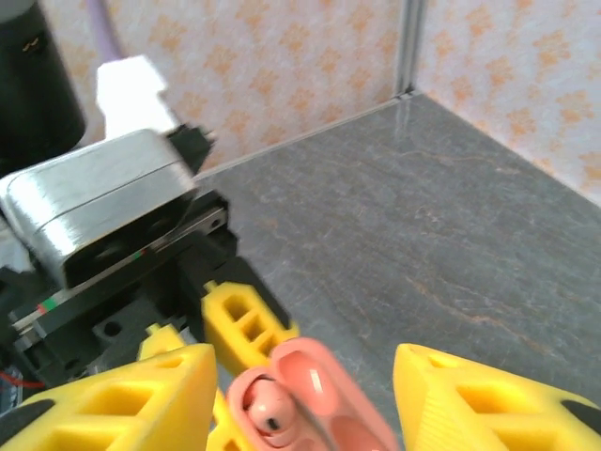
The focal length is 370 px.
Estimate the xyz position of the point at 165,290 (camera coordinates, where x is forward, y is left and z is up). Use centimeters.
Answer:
(15.9, 6.0, -3.0)

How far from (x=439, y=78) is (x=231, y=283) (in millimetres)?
762

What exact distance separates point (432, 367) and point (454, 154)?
25.14 inches

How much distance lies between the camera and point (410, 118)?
73.3 centimetres

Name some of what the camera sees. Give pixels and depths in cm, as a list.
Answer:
- case [310,395]: 13.2 cm

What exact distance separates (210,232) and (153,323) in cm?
5.9

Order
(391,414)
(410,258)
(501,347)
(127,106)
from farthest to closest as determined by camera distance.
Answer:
(410,258) → (501,347) → (391,414) → (127,106)

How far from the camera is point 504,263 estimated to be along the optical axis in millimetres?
489

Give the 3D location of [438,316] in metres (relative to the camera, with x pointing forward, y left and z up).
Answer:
(0.449, -0.164, -0.115)

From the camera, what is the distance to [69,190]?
87mm

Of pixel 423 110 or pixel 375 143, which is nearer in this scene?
pixel 375 143

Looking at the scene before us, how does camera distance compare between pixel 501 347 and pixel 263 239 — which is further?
pixel 263 239

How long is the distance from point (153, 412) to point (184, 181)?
6.2 centimetres

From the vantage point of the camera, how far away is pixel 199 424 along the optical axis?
8.1 cm

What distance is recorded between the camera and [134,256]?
14.7 centimetres

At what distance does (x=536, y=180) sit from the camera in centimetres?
58.7

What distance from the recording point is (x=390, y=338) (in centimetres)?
43.5

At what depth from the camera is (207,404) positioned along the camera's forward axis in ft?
0.283
